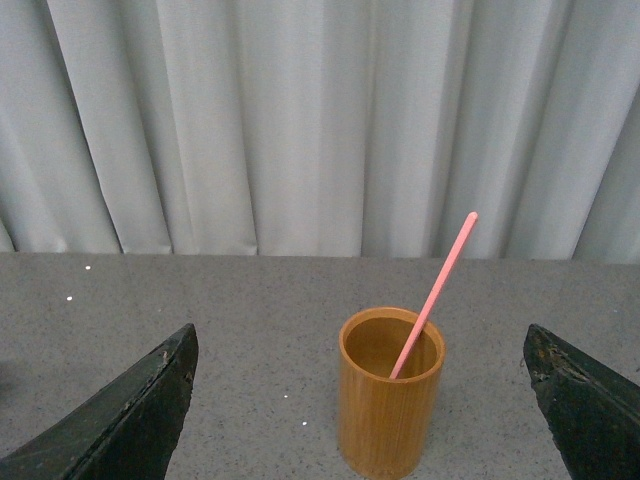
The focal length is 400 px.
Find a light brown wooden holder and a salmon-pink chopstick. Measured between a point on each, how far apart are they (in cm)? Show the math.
Light brown wooden holder: at (383, 412), depth ≈ 29.6 cm
Salmon-pink chopstick: at (472, 217), depth ≈ 31.0 cm
Gap across the image ≈ 16.3 cm
Depth gap = 31.0 - 29.6 = 1.4 cm
Straight-line distance = √(gap across the image² + depth gap²) = √(16.3² + 1.4²) = 16.4 cm
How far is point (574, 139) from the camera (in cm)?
58.2
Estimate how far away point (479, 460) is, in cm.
36.2
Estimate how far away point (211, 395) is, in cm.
42.3
